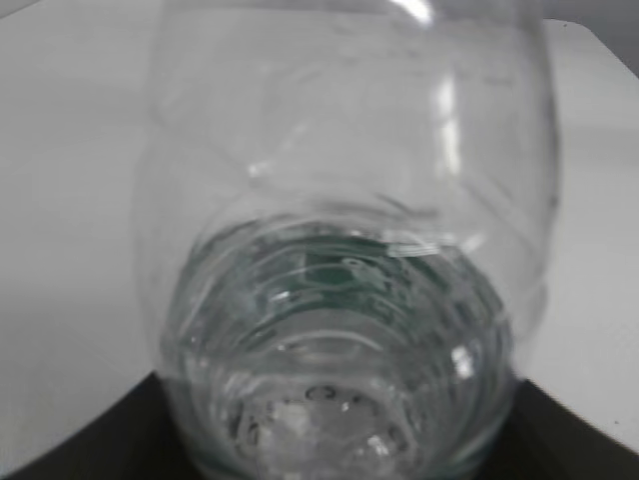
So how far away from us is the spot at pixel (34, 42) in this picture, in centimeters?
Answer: Approx. 40.0cm.
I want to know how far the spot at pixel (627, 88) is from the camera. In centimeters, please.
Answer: Approx. 39.1cm.
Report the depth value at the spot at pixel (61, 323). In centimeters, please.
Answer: Approx. 18.7cm.
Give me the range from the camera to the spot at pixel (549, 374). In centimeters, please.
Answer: Approx. 18.8cm.
